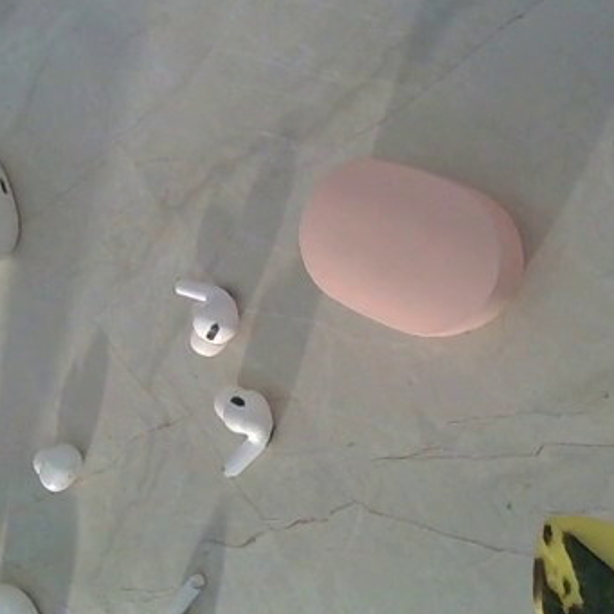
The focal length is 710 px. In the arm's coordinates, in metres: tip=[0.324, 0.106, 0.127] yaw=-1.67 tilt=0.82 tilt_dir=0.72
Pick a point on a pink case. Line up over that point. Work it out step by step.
Pink case: at (413, 249)
Going straight down, the gripper lands at: (535, 443)
Offset right in the picture ≈ -0.020 m
Offset up in the picture ≈ 0.050 m
Picture right, in the arm's axes = (cos(yaw), sin(yaw)) = (cos(-1.67), sin(-1.67)) = (-0.099, -0.995)
Picture up, in the arm's axes = (-sin(yaw), cos(yaw)) = (0.995, -0.099)
Move = offset right × picture right + offset up × picture up = -0.020 × (-0.099, -0.995) + 0.050 × (0.995, -0.099) = (0.052, 0.015) m
Target = tip + move = (0.324, 0.106) + (0.052, 0.015) = (0.376, 0.121) m
Length of the move = √(0.052² + 0.015²) = 0.054 m
Lined up before the move (within 0.02 m)? 0.054 ≥ 0.02, so no
